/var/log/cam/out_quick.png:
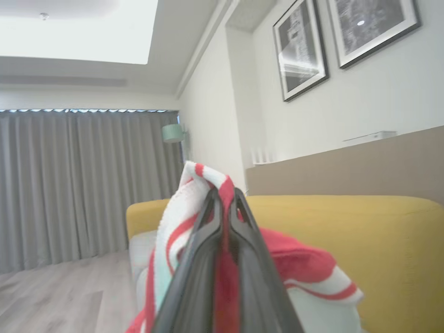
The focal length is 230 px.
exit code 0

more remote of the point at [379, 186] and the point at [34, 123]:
The point at [34, 123].
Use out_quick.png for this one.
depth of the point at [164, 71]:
3.06m.
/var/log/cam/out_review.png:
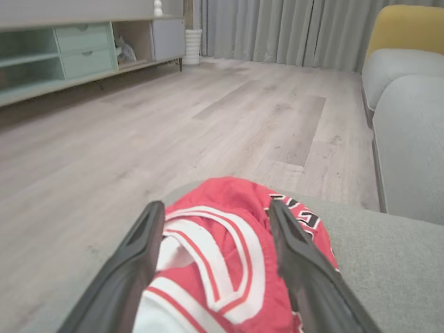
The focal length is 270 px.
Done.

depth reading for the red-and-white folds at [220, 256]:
0.19m.
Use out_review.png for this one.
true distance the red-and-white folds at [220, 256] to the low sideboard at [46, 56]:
1.82m.
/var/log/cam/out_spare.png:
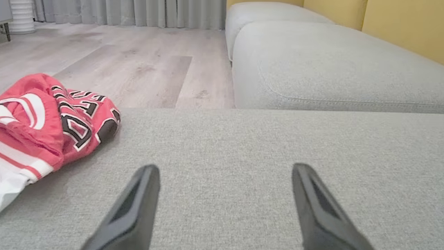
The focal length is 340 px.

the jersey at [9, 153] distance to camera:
0.28m.
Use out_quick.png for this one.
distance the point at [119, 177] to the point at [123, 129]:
0.73m.
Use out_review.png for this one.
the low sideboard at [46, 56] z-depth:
1.53m.
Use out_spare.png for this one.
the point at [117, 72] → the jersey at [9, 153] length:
1.80m.
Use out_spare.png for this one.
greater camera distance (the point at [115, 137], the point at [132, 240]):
The point at [115, 137].
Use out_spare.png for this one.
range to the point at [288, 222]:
0.25m.
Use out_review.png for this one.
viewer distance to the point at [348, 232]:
0.29m.
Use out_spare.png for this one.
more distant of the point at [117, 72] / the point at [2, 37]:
The point at [2, 37].
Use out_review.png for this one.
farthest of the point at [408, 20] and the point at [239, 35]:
The point at [239, 35].
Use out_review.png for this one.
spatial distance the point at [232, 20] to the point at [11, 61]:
2.71m.
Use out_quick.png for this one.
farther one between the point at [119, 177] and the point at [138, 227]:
The point at [119, 177].
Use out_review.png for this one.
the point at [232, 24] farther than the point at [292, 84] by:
0.97m.
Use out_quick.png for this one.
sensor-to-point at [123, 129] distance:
3.38m.
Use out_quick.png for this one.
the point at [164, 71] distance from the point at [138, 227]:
2.04m.
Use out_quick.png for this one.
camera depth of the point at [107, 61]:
2.70m.
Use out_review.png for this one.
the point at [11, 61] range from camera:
1.37m.
